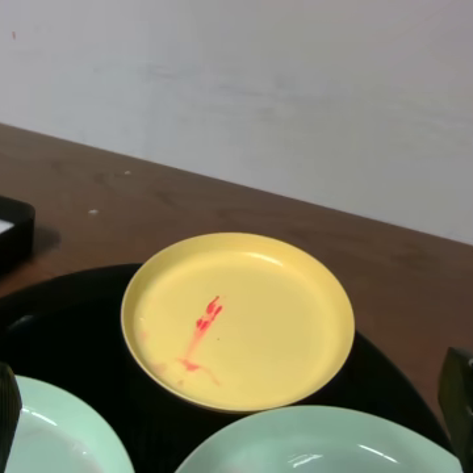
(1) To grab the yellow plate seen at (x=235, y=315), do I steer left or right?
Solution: Right.
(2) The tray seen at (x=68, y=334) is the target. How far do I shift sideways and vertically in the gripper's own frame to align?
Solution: Left 118mm, down 141mm.
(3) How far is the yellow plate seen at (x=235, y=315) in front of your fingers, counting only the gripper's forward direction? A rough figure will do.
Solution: 223mm.
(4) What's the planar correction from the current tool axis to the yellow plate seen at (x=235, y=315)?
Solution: Right 15mm, down 138mm.
